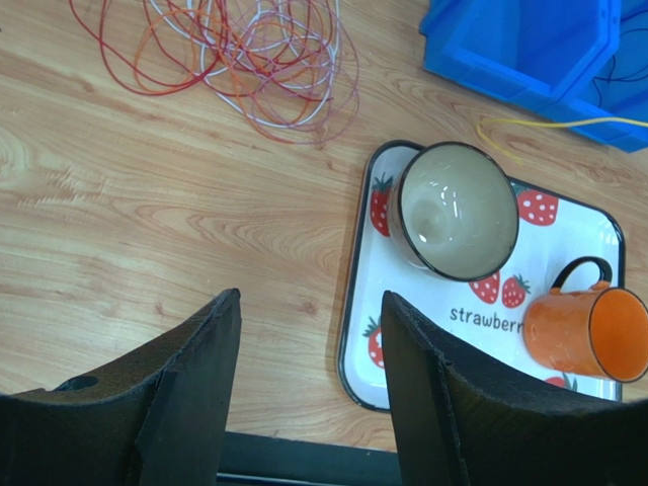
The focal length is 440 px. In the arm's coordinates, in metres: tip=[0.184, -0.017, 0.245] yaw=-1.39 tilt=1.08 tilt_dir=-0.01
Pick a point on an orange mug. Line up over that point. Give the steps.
Orange mug: at (586, 328)
Where the gripper would land: (219, 311)
Error right in the picture ≈ 0.322 m
Error up in the picture ≈ -0.012 m
Picture right, in the arm's axes = (cos(yaw), sin(yaw)) = (cos(-1.39), sin(-1.39)) = (0.180, -0.984)
Picture up, in the arm's axes = (-sin(yaw), cos(yaw)) = (0.984, 0.180)
Move = error right · picture right + error up · picture up = 0.322 · (0.180, -0.984) + (-0.012) · (0.984, 0.180) = (0.046, -0.319) m
Target = tip + move = (0.184, -0.017) + (0.046, -0.319) = (0.230, -0.336) m
Length of the move = √(0.046² + (-0.319)²) = 0.322 m
Already lined up (within 0.02 m)? 0.322 ≥ 0.02, so no
